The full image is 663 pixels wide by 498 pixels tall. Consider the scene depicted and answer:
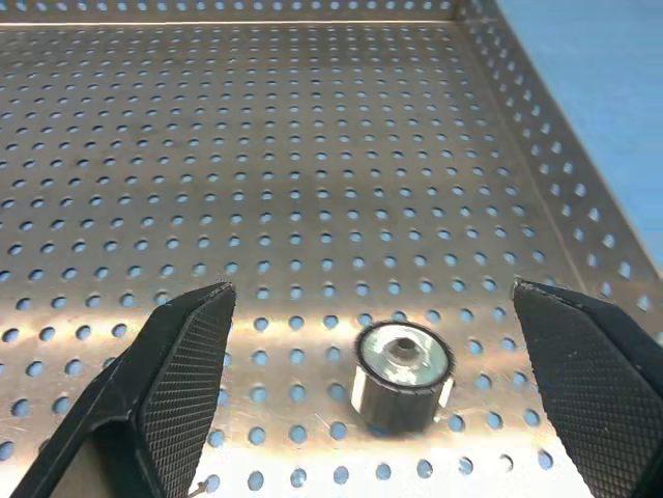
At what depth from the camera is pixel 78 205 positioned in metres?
0.234

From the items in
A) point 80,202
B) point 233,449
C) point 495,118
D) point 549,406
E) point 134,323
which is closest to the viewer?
point 549,406

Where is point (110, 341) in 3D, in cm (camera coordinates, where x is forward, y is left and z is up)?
(18.7, 10.0, -4.3)

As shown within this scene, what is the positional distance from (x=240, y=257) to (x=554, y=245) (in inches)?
7.02

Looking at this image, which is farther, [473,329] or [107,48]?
[107,48]

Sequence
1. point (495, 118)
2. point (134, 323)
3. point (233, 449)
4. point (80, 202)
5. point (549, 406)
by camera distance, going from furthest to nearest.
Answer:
point (495, 118) > point (80, 202) > point (134, 323) > point (233, 449) > point (549, 406)

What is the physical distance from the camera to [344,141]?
27.8cm

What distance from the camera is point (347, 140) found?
280mm

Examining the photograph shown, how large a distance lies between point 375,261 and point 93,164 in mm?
187

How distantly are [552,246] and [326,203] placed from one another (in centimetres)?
13.3

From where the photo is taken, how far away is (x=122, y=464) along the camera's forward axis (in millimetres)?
58

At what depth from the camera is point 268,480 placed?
0.157m

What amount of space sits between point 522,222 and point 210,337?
21.3 cm

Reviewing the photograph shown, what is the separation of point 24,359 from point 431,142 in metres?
0.261

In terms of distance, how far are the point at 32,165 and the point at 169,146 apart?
0.084 meters

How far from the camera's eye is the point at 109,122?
280mm

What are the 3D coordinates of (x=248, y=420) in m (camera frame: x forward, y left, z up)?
(0.170, 0.033, -0.072)

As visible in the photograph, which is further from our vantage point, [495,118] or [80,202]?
[495,118]

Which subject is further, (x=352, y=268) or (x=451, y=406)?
(x=352, y=268)

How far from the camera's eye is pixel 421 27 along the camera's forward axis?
0.365 m

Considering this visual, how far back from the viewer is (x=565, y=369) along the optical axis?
3.18 inches

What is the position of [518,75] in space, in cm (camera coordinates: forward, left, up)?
(28.6, -13.6, 12.3)

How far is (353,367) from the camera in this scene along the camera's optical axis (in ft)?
0.608
